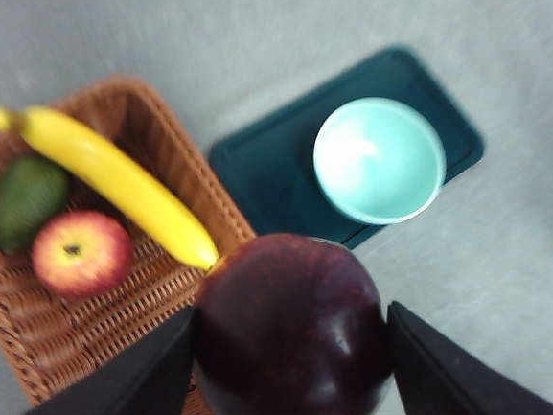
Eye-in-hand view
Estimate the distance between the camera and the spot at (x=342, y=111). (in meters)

About 0.408m.

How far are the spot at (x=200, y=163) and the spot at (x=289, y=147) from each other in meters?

About 0.114m.

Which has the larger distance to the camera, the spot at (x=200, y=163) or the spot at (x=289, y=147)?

The spot at (x=289, y=147).

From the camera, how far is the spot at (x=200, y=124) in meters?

About 0.449m.

